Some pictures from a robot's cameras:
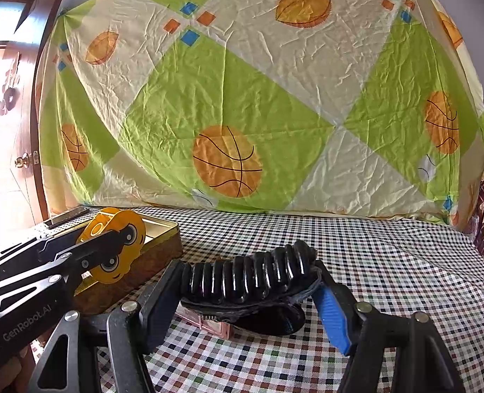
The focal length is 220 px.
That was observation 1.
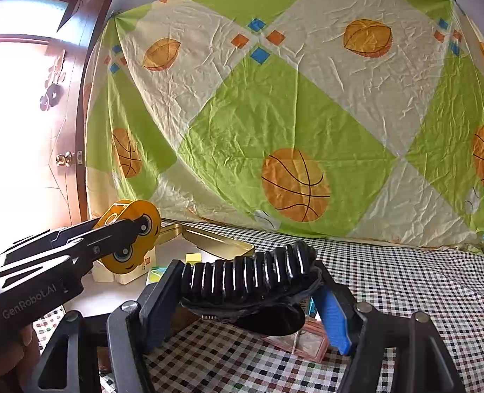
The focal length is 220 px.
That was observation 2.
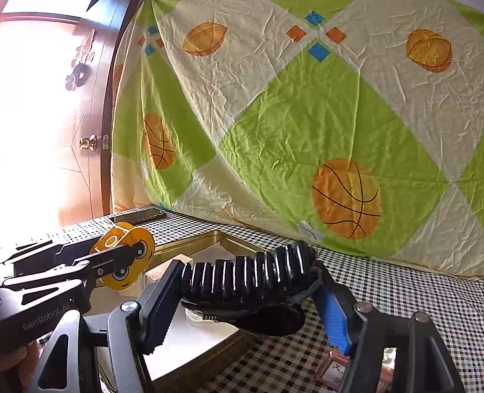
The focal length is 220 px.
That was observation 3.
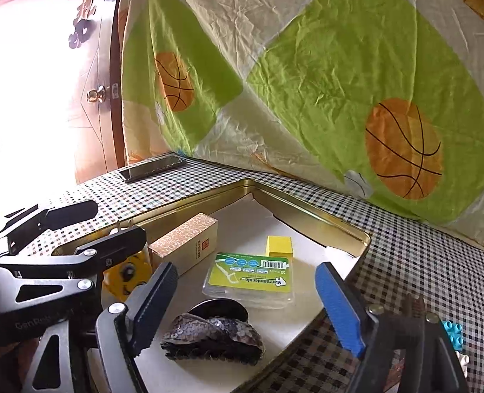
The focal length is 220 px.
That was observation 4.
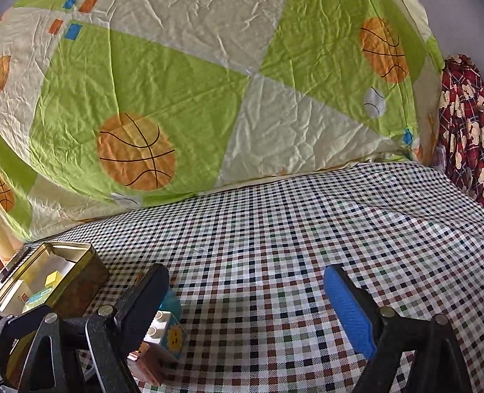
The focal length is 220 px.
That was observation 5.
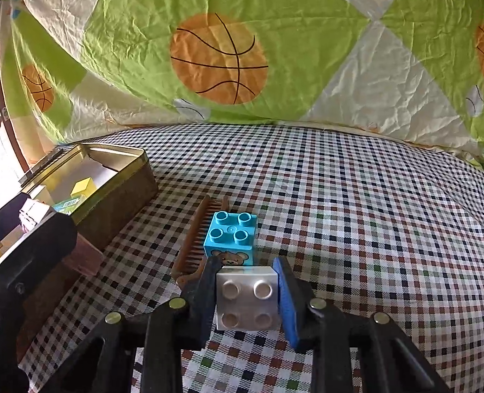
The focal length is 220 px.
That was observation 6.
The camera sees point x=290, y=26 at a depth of 23.0 cm.
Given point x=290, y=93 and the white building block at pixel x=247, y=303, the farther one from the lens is point x=290, y=93.
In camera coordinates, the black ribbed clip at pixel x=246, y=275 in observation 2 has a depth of 9.6 cm.
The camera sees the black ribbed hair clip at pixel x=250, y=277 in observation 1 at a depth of 9.5 cm.
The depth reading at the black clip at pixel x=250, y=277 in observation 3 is 9.5 cm.
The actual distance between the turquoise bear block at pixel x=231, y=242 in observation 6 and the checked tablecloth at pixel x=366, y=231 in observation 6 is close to 12.8 cm.
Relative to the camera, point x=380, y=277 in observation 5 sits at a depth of 17.1 cm.
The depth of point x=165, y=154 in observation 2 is 57.8 cm.
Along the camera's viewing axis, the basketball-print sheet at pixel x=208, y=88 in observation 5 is 32.9 cm out.
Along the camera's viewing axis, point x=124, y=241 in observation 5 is 33.7 cm out.
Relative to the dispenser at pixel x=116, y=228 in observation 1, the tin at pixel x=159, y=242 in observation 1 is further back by 15.2 cm.
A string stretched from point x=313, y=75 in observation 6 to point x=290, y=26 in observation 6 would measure 8.3 cm.
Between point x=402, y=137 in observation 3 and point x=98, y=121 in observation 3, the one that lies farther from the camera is point x=98, y=121 in observation 3.
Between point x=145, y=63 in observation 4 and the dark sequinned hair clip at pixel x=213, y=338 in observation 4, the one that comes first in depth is the dark sequinned hair clip at pixel x=213, y=338 in observation 4.
